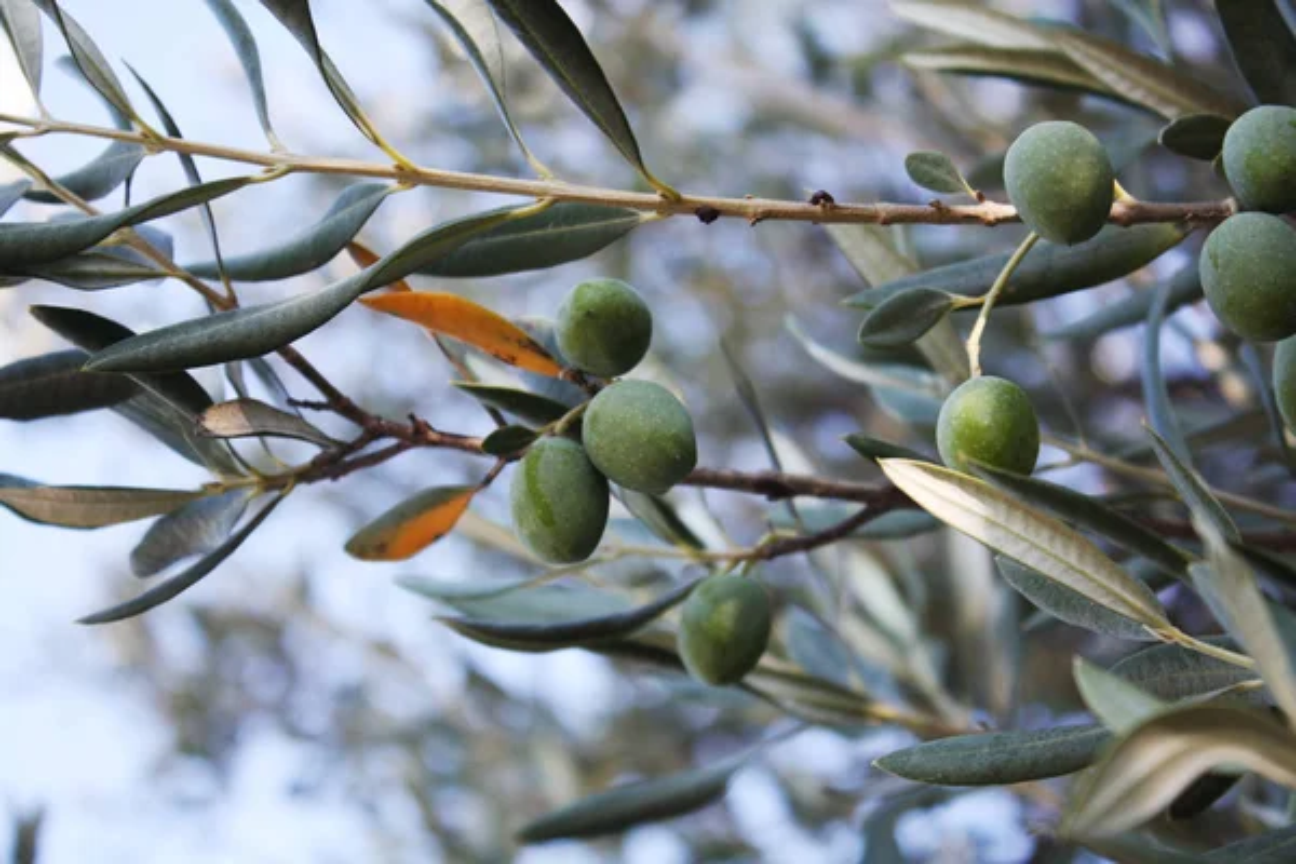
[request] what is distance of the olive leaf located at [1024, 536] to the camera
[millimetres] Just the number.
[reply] 290
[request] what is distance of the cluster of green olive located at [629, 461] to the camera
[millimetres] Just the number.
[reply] 327
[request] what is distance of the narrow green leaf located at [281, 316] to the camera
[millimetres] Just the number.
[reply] 314
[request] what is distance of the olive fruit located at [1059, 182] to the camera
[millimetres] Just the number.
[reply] 303
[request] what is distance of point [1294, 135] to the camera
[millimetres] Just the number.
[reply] 304
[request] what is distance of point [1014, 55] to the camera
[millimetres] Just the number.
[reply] 429
